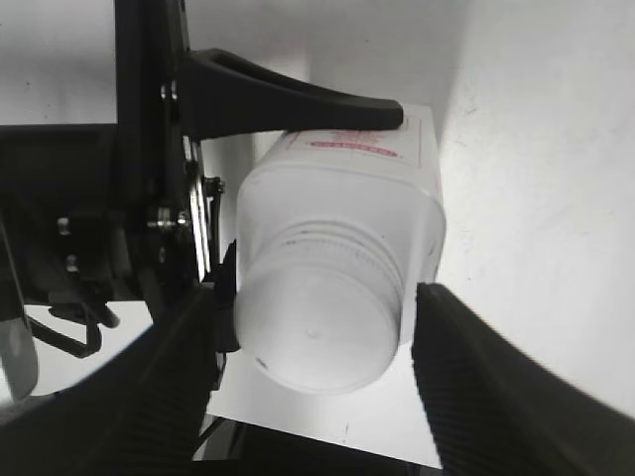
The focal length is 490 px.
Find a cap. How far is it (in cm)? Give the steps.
Position in the image: (322, 331)
Opposite edges: (236, 303), (398, 321)
Size in pixels = sqrt((398 - 236)^2 + (321 - 303)^2) = 163 px
True size: about 4.0 cm
Depth = focal length * true size / size in pixels = 490 * 4.0 / 163 = 12.0 cm
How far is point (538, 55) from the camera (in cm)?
18.9
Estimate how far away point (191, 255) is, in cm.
19.7
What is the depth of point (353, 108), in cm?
16.3
